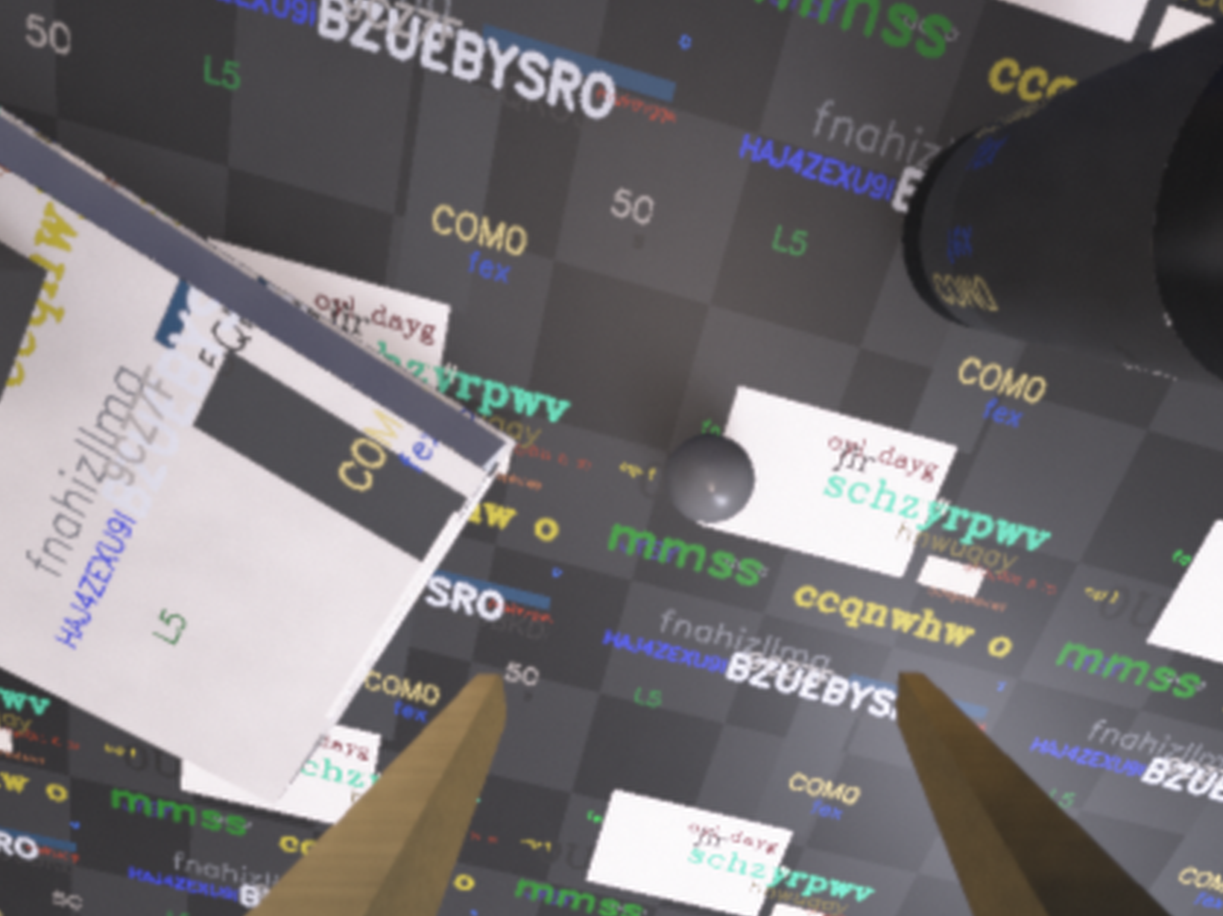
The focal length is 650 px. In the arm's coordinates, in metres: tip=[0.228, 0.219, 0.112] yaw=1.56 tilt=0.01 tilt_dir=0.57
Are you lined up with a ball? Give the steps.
Ball: pixel (709, 478)
Where the gripper would land: (694, 520)
Gap right in the image ≈ 0.004 m
Gap up in the image ≈ 0.015 m
Image right, in the arm's axes = (cos(yaw), sin(yaw)) = (cos(1.56), sin(1.56)) = (0.011, 1.000)
Image up, in the arm's axes = (-sin(yaw), cos(yaw)) = (-1.000, 0.011)
Move = gap right × image right + gap up × image up = 0.004 × (0.011, 1.000) + 0.015 × (-1.000, 0.011) = (-0.015, 0.004) m
Goal = tip + move = (0.228, 0.219) + (-0.015, 0.004) = (0.213, 0.223) m
Length of the move = √((-0.015)² + 0.004²) = 0.016 m
Lined up (within 0.02 m)? 0.016 < 0.02, so yes
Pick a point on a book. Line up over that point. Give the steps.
Book: pixel (177, 472)
Where the gripper would land: (694, 520)
Gap right in the image ≈ -0.132 m
Gap up in the image ≈ 0.022 m
Image right, in the arm's axes = (cos(yaw), sin(yaw)) = (cos(1.56), sin(1.56)) = (0.011, 1.000)
Image up, in the arm's axes = (-sin(yaw), cos(yaw)) = (-1.000, 0.011)
Move = gap right × image right + gap up × image up = -0.132 × (0.011, 1.000) + 0.022 × (-1.000, 0.011) = (-0.023, -0.132) m
Goal = tip + move = (0.228, 0.219) + (-0.023, -0.132) = (0.205, 0.087) m
Length of the move = √((-0.023)² + (-0.132)²) = 0.134 m
Lined up to begin with (within 0.02 m)? 0.134 ≥ 0.02, so no
